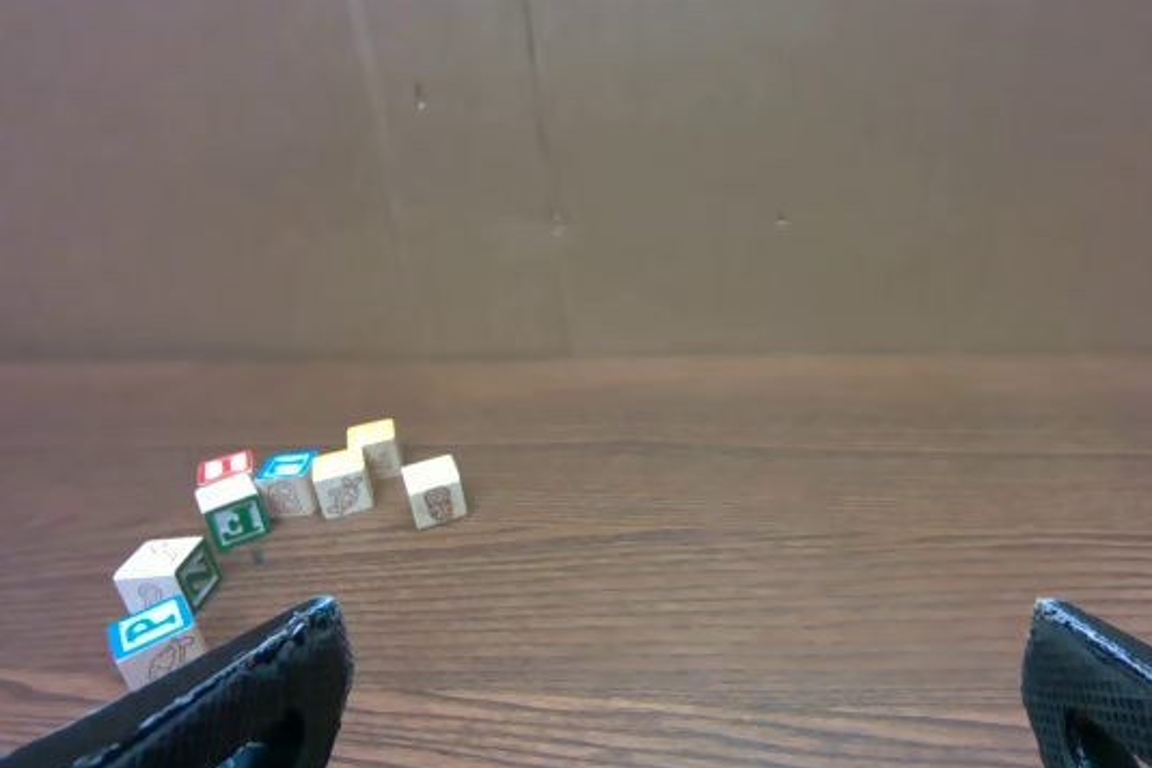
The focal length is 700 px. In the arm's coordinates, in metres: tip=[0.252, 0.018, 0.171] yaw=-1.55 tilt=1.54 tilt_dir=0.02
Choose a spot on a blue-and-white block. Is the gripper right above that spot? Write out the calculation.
Blue-and-white block: pixel (156, 635)
Where the gripper would land: below the image
Offset right in the image ≈ -0.248 m
Offset up in the image ≈ 0.158 m
Image right, in the arm's axes = (cos(yaw), sin(yaw)) = (cos(-1.55), sin(-1.55)) = (0.021, -1.000)
Image up, in the arm's axes = (-sin(yaw), cos(yaw)) = (1.000, 0.021)
Move = offset right · image right + offset up · image up = -0.248 · (0.021, -1.000) + 0.158 · (1.000, 0.021) = (0.153, 0.251) m
Target = tip + move = (0.252, 0.018) + (0.153, 0.251) = (0.405, 0.269) m
Length of the move = √(0.153² + 0.251²) = 0.294 m
Lined up (within 0.02 m)? 0.294 ≥ 0.02, so no
